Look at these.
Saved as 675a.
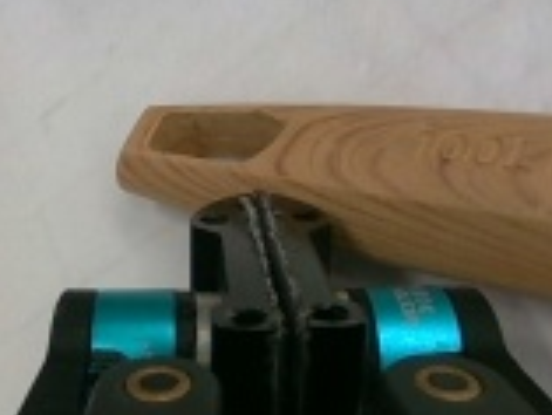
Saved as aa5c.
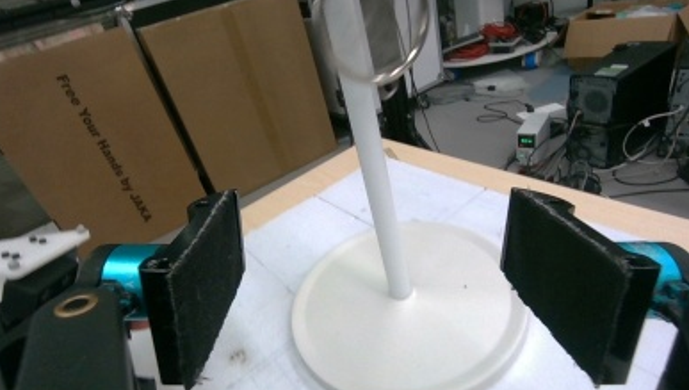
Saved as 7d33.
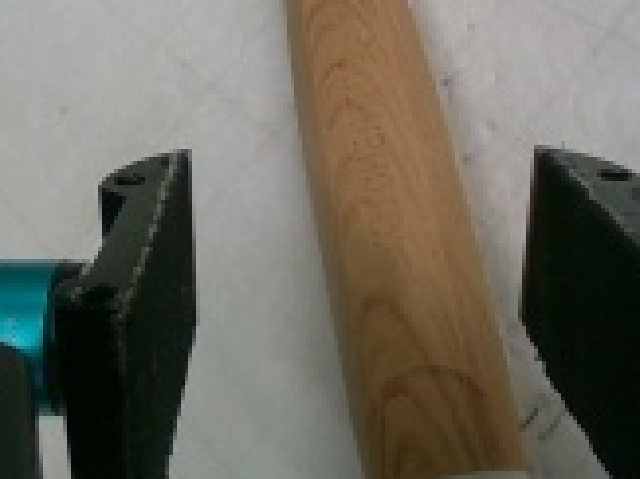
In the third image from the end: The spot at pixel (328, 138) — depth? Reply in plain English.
The camera sees the spot at pixel (328, 138) at a depth of 9.6cm.
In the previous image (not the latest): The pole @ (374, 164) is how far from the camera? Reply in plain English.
The z-distance from the camera to the pole @ (374, 164) is 28.0cm.
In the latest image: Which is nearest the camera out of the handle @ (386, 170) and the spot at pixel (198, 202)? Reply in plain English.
Between the handle @ (386, 170) and the spot at pixel (198, 202), the one more in the foreground is the handle @ (386, 170).
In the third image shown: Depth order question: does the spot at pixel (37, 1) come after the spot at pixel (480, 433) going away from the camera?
Yep
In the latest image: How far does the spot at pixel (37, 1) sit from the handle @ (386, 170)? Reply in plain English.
The direct distance between the handle @ (386, 170) and the spot at pixel (37, 1) works out to 11.4cm.
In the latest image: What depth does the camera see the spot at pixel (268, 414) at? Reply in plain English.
The camera is separated from the spot at pixel (268, 414) by 14.0cm.
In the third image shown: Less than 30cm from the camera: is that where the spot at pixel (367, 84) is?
Yep
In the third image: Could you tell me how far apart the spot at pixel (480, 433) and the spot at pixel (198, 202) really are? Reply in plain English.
The real-world distance between the spot at pixel (480, 433) and the spot at pixel (198, 202) is approximately 7.0cm.
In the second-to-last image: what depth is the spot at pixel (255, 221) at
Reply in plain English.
Along the camera's viewing axis, the spot at pixel (255, 221) is 57.0cm out.
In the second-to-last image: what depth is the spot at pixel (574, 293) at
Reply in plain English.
Measured from the camera, the spot at pixel (574, 293) is 7.5cm away.
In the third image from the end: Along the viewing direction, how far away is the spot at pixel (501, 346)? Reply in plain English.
Relative to the camera, the spot at pixel (501, 346) sits at a depth of 8.0cm.
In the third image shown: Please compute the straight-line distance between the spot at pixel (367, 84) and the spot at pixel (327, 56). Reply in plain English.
The spot at pixel (327, 56) lies at a distance from the spot at pixel (367, 84) of about 1.0cm.
